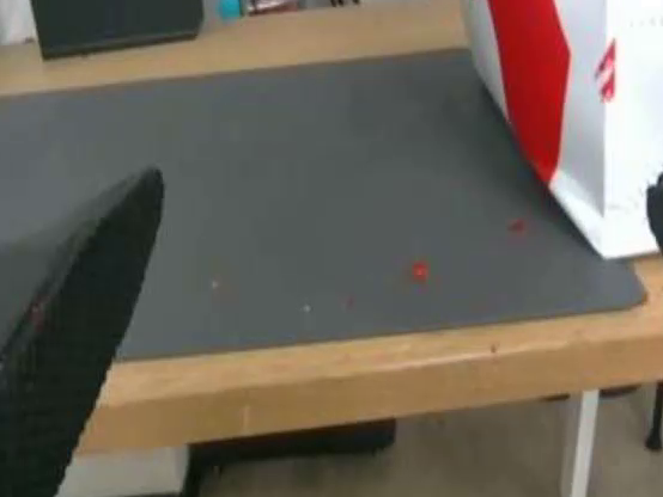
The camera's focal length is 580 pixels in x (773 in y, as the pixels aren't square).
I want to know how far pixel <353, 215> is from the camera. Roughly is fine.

0.36 m

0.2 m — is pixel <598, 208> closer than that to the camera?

no

